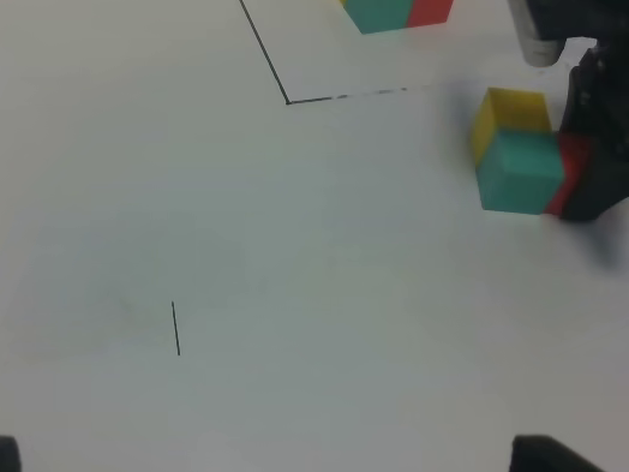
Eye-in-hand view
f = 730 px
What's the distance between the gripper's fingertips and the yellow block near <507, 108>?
430mm
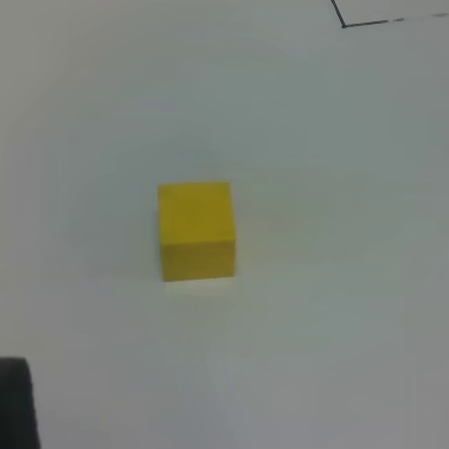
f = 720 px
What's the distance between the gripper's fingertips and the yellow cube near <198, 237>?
255mm
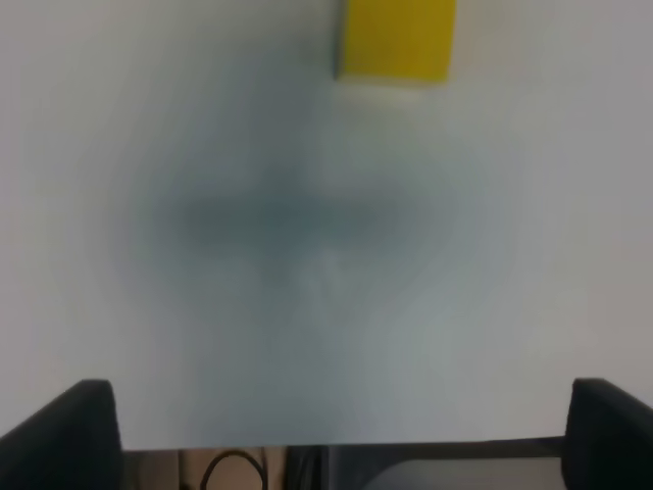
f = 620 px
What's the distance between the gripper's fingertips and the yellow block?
155mm
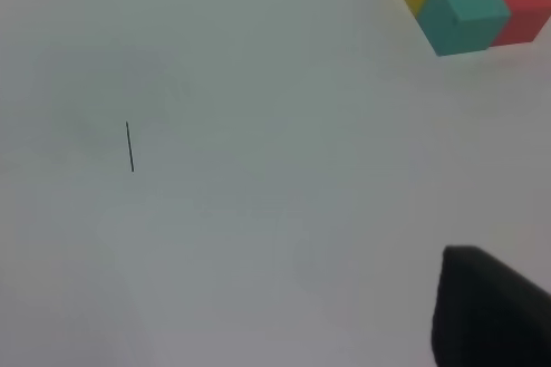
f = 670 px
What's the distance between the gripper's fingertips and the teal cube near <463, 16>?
386mm
